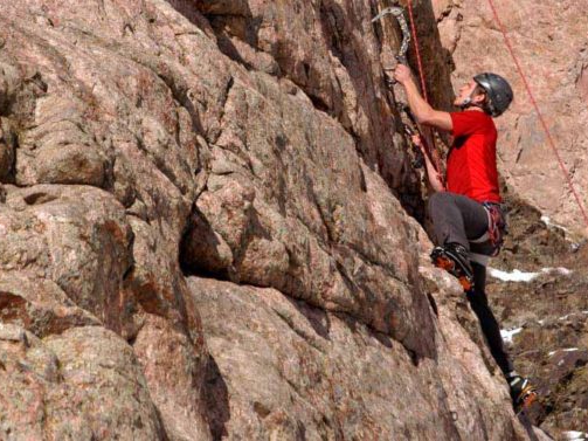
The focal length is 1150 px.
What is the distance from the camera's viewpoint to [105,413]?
14.3 feet

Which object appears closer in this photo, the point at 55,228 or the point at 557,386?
the point at 55,228

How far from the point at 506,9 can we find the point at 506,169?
361 cm

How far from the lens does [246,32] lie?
1004cm

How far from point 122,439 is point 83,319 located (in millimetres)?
679

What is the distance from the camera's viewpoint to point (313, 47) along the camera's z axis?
36.2 ft

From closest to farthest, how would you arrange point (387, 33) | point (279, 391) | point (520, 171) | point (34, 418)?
1. point (34, 418)
2. point (279, 391)
3. point (387, 33)
4. point (520, 171)

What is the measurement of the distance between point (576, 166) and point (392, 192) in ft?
40.7

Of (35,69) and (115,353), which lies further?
(35,69)

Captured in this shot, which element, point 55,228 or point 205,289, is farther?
point 205,289

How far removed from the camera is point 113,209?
18.3 feet

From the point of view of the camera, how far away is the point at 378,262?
942 cm

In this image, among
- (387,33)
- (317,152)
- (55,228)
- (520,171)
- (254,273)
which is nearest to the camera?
(55,228)

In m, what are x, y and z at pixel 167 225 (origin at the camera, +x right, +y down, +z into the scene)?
(-0.72, 0.03, 6.53)

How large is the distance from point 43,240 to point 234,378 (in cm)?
139

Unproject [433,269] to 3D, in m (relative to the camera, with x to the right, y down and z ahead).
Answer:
(1.37, 0.49, 11.46)

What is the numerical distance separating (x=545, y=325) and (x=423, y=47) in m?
4.65

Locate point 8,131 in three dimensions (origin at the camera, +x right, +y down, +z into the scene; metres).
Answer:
(-1.45, -0.45, 5.81)

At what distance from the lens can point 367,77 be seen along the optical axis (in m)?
12.6

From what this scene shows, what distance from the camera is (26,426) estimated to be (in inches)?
160

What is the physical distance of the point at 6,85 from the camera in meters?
5.98

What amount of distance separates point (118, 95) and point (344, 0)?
6217 millimetres

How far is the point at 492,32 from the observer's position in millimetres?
25127
